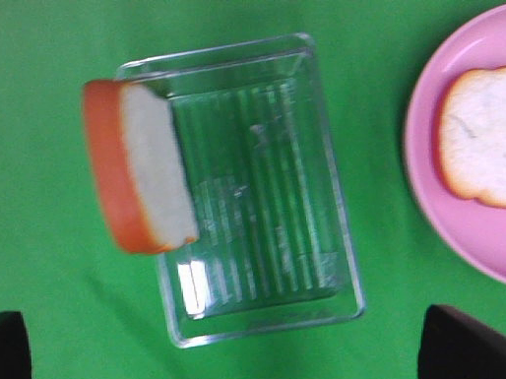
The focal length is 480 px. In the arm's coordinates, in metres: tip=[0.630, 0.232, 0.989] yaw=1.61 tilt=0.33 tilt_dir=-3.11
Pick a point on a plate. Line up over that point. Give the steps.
Plate: at (498, 240)
Where the gripper would land: (216, 245)
Offset right in the picture ≈ 0.212 m
Offset up in the picture ≈ 0.008 m
Picture right, in the arm's axes = (cos(yaw), sin(yaw)) = (cos(1.61), sin(1.61)) = (-0.039, 0.999)
Picture up, in the arm's axes = (-sin(yaw), cos(yaw)) = (-0.999, -0.039)
Move = offset right · picture right + offset up · picture up = 0.212 · (-0.039, 0.999) + 0.008 · (-0.999, -0.039) = (-0.016, 0.211) m
Goal = tip + move = (0.630, 0.232) + (-0.016, 0.211) = (0.614, 0.443) m
Length of the move = √((-0.016)² + 0.211²) = 0.212 m
Lined up before moving (within 0.02 m)? 0.212 ≥ 0.02, so no
